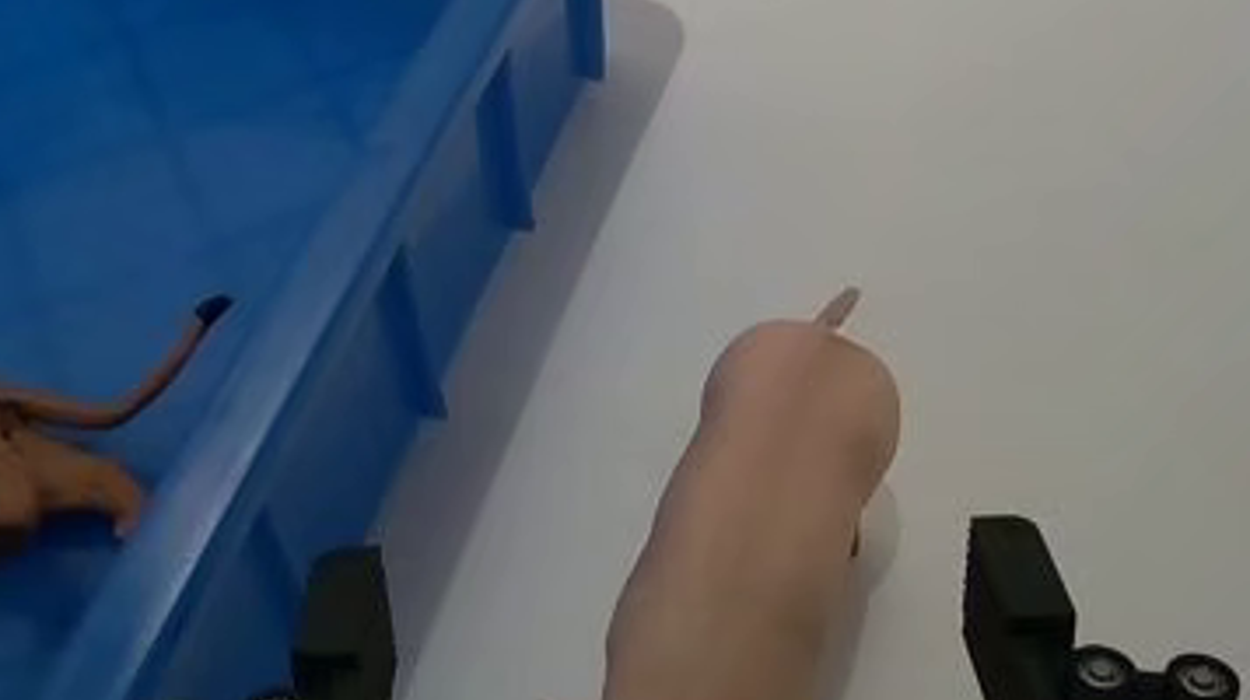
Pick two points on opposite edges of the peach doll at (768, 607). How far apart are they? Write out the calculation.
True span ≈ 3.1 cm
Edge pixels: (645, 542), (837, 643)
Apparent span = √((837 − 645)² + (643 − 542)²) = 217 px
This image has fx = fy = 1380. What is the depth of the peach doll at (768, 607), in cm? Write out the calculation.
Depth = focal length × true span ÷ apparent span = 1380 × 3.1 ÷ 217 = 19.7 cm
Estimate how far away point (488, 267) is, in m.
0.27
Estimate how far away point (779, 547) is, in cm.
18.5
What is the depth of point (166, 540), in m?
0.16
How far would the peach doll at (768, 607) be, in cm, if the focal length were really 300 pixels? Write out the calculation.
Depth = focal length × true span ÷ apparent span = 300 × 3.1 ÷ 217 = 4.3 cm
